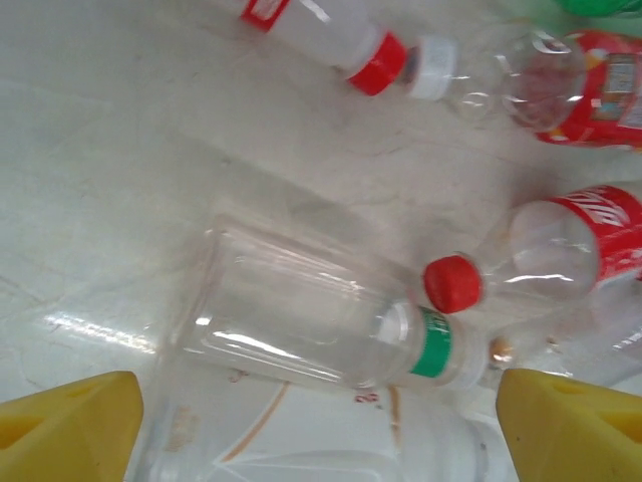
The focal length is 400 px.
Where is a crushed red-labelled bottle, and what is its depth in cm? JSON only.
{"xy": [560, 246], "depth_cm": 20.8}
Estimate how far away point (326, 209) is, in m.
0.218
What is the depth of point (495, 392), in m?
0.276
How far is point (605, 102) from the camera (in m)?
0.196
